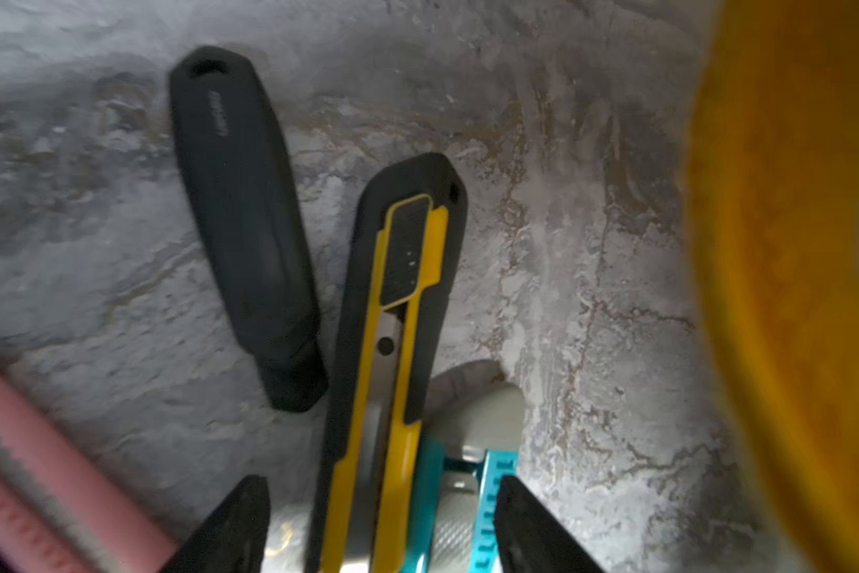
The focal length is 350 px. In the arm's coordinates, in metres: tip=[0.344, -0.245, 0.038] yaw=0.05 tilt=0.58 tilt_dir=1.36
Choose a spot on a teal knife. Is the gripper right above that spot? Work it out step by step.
Teal knife: at (459, 517)
Going straight down, the gripper lands at: (380, 486)
Error right in the image: about 0.025 m
Error up in the image: about -0.011 m
Image right, in the arm's axes = (cos(yaw), sin(yaw)) = (cos(0.05), sin(0.05)) = (0.999, 0.050)
Image up, in the arm's axes = (-sin(yaw), cos(yaw)) = (-0.050, 0.999)
Move = error right * image right + error up * image up = 0.025 * (0.999, 0.050) + (-0.011) * (-0.050, 0.999) = (0.026, -0.010) m
New position = tip + move = (0.344, -0.245) + (0.026, -0.010) = (0.370, -0.255) m
Distance to move = sqrt(0.026^2 + (-0.010)^2) = 0.028 m
Lined up (within 0.02 m)? 0.028 >= 0.02, so no
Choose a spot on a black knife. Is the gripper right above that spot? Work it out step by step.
Black knife: at (240, 218)
Going straight down, the gripper lands at: (380, 486)
Error right in the image: about -0.040 m
Error up in the image: about 0.073 m
Image right, in the arm's axes = (cos(yaw), sin(yaw)) = (cos(0.05), sin(0.05)) = (0.999, 0.050)
Image up, in the arm's axes = (-sin(yaw), cos(yaw)) = (-0.050, 0.999)
Move = error right * image right + error up * image up = -0.040 * (0.999, 0.050) + 0.073 * (-0.050, 0.999) = (-0.044, 0.071) m
New position = tip + move = (0.344, -0.245) + (-0.044, 0.071) = (0.300, -0.174) m
Distance to move = sqrt((-0.044)^2 + 0.071^2) = 0.084 m
Lined up (within 0.02 m)? 0.084 >= 0.02, so no
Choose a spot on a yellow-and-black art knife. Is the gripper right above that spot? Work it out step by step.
Yellow-and-black art knife: at (394, 306)
Going straight down, the gripper lands at: (380, 486)
Error right in the image: about 0.004 m
Error up in the image: about 0.049 m
Image right, in the arm's axes = (cos(yaw), sin(yaw)) = (cos(0.05), sin(0.05)) = (0.999, 0.050)
Image up, in the arm's axes = (-sin(yaw), cos(yaw)) = (-0.050, 0.999)
Move = error right * image right + error up * image up = 0.004 * (0.999, 0.050) + 0.049 * (-0.050, 0.999) = (0.002, 0.049) m
New position = tip + move = (0.344, -0.245) + (0.002, 0.049) = (0.346, -0.196) m
Distance to move = sqrt(0.002^2 + 0.049^2) = 0.049 m
Lined up (within 0.02 m)? 0.049 >= 0.02, so no
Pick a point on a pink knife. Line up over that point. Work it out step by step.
Pink knife: at (11, 464)
Going straight down, the gripper lands at: (380, 486)
Error right in the image: about -0.104 m
Error up in the image: about 0.007 m
Image right, in the arm's axes = (cos(yaw), sin(yaw)) = (cos(0.05), sin(0.05)) = (0.999, 0.050)
Image up, in the arm's axes = (-sin(yaw), cos(yaw)) = (-0.050, 0.999)
Move = error right * image right + error up * image up = -0.104 * (0.999, 0.050) + 0.007 * (-0.050, 0.999) = (-0.104, 0.002) m
New position = tip + move = (0.344, -0.245) + (-0.104, 0.002) = (0.240, -0.243) m
Distance to move = sqrt((-0.104)^2 + 0.002^2) = 0.104 m
Lined up already (within 0.02 m)? 0.104 >= 0.02, so no
